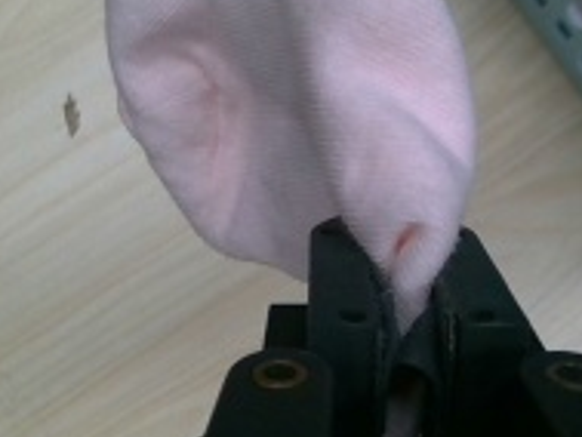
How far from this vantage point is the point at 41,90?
10.54 inches

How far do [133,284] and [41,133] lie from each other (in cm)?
6.9

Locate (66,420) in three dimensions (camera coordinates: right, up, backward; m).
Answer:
(-0.086, -0.078, -0.261)

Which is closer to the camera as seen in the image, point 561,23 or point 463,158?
point 463,158

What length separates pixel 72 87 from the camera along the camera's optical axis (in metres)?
0.267

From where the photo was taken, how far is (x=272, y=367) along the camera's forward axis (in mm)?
75

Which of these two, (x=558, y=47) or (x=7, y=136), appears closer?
(x=558, y=47)

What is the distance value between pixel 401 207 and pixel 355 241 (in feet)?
0.045

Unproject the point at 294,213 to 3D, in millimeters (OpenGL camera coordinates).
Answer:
(1, 1, -133)

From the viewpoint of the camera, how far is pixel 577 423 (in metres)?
0.063

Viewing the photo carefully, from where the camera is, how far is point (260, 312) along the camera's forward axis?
25.7 centimetres

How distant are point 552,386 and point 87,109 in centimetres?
23.2

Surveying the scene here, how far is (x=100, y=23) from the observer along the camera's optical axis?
0.267m

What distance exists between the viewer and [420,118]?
0.095m

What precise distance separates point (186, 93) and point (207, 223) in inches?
1.24

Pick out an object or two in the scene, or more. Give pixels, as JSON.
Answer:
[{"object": "pink sock", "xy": [294, 66]}]

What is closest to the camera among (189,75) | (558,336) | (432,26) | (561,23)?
(432,26)

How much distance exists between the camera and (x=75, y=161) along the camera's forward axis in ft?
0.871
